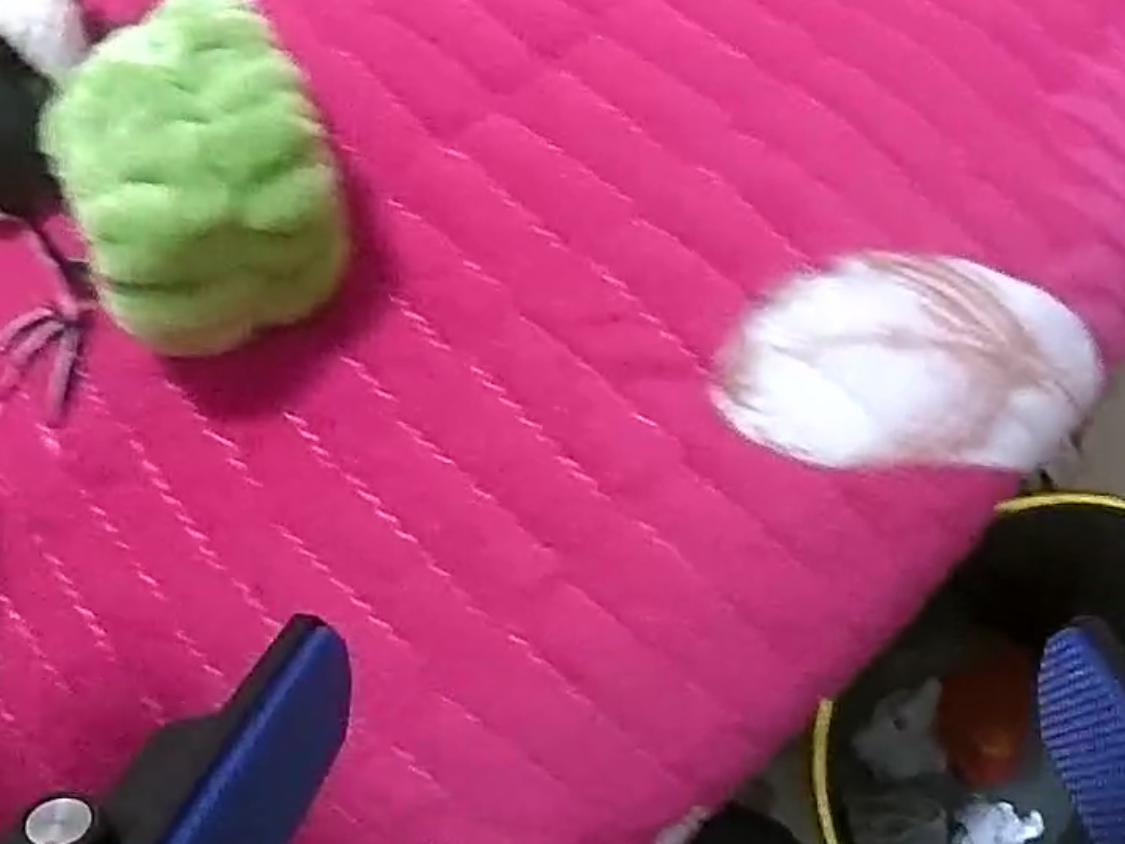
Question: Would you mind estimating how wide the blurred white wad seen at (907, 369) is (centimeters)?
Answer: 5.0 centimeters

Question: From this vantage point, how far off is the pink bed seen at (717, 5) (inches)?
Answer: 9.5 inches

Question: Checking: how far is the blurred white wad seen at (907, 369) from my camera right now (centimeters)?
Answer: 21.6 centimeters

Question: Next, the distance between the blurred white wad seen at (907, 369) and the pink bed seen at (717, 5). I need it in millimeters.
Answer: 109 millimeters

